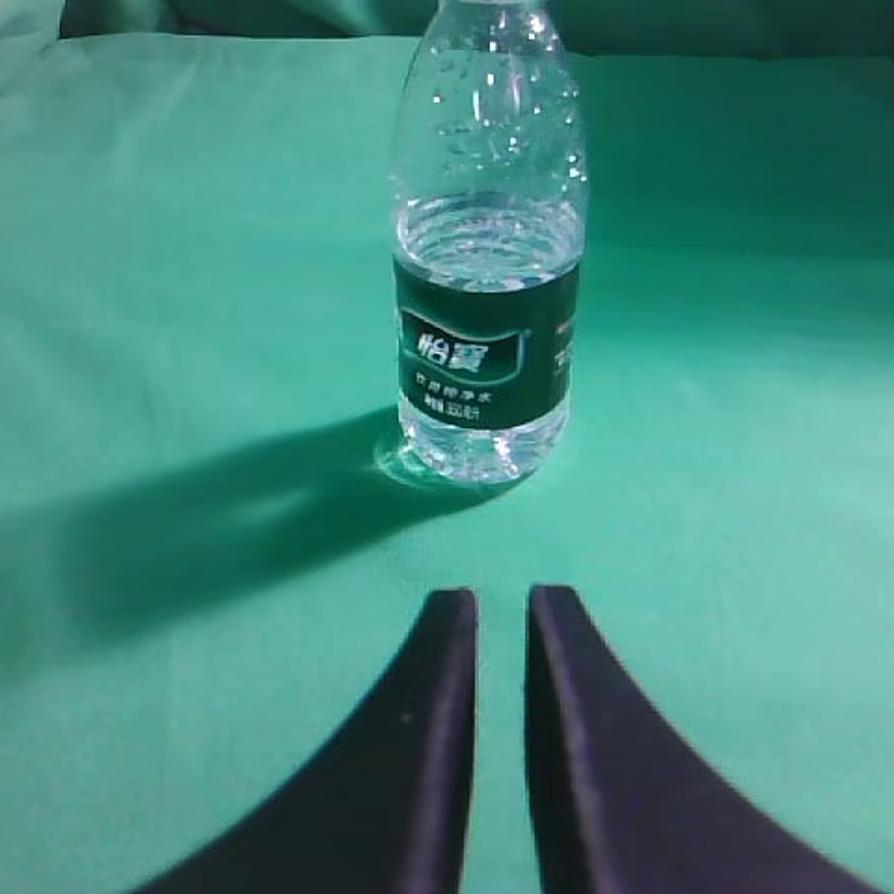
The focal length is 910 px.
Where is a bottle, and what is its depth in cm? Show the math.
Position in the image: (487, 261)
Opposite edges: (392, 240), (584, 246)
Apparent span = sqrt((584 - 392)^2 + (246 - 240)^2) = 192 px
Physical span ≈ 5.8 cm
Depth = focal length * physical span / apparent span = 910 * 5.8 / 192 = 27.5 cm
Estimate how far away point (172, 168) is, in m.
0.51
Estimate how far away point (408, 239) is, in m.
0.27
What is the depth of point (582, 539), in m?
0.30
